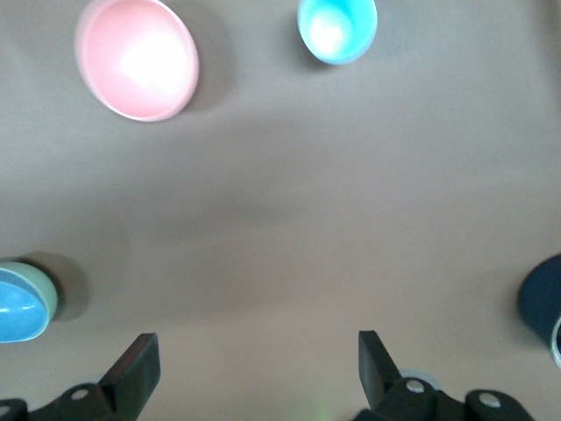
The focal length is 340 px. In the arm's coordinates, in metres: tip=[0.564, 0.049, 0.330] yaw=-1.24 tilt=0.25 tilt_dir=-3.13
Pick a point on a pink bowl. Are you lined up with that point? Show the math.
Pink bowl: at (137, 59)
Spot straight below the gripper: (290, 171)
Offset right in the image ≈ -0.193 m
Offset up in the image ≈ 0.148 m
Image right, in the arm's axes = (cos(yaw), sin(yaw)) = (cos(-1.24), sin(-1.24)) = (0.325, -0.946)
Image up, in the arm's axes = (-sin(yaw), cos(yaw)) = (0.946, 0.325)
Move = offset right · image right + offset up · image up = -0.193 · (0.325, -0.946) + 0.148 · (0.946, 0.325) = (0.077, 0.231) m
New position = tip + move = (0.564, 0.049) + (0.077, 0.231) = (0.641, 0.280) m
Distance to move = √(0.077² + 0.231²) = 0.243 m
Lined up (within 0.02 m)? 0.243 ≥ 0.02, so no
